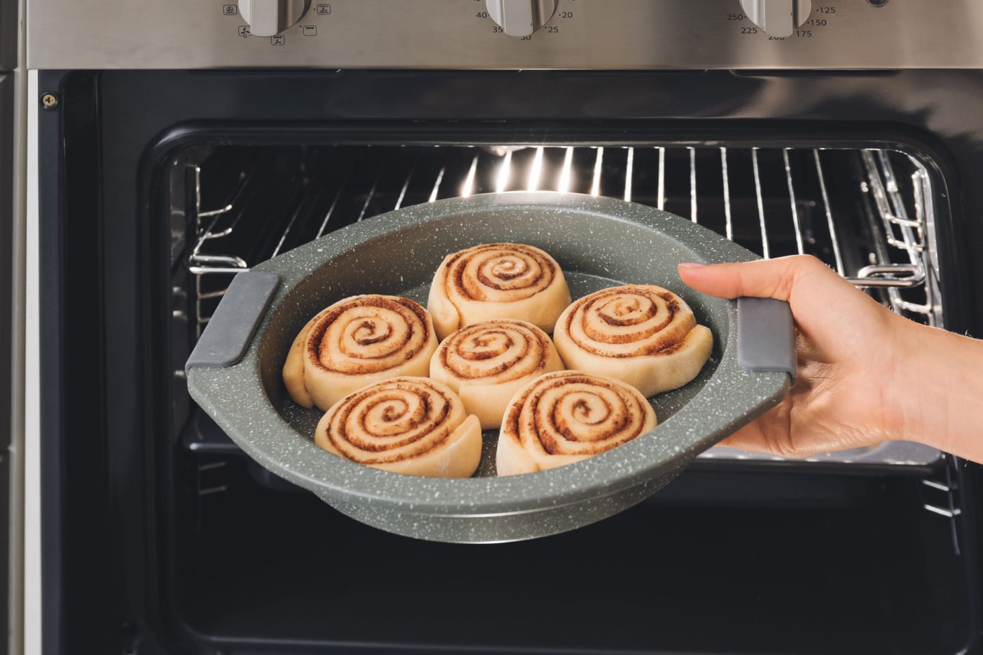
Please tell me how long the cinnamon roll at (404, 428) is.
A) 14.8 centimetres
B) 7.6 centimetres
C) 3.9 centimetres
B

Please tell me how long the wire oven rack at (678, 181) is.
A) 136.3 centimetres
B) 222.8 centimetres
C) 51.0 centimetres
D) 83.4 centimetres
C

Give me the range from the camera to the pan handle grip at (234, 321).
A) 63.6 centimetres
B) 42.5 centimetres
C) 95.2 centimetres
A

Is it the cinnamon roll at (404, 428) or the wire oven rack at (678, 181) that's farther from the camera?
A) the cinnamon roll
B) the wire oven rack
B

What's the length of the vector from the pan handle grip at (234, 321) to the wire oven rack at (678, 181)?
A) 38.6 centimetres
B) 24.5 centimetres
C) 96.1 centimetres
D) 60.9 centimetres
A

